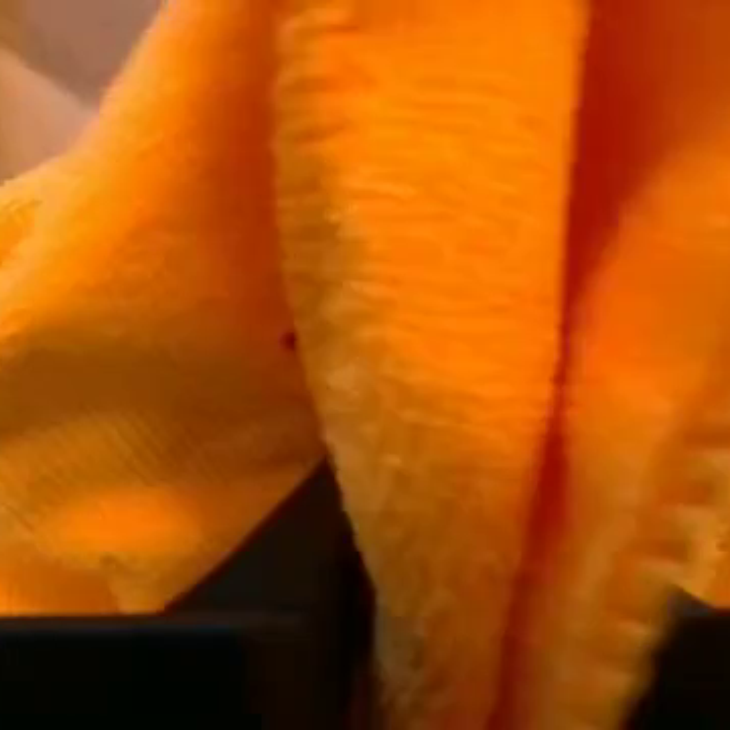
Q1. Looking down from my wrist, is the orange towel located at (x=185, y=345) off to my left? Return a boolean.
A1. True

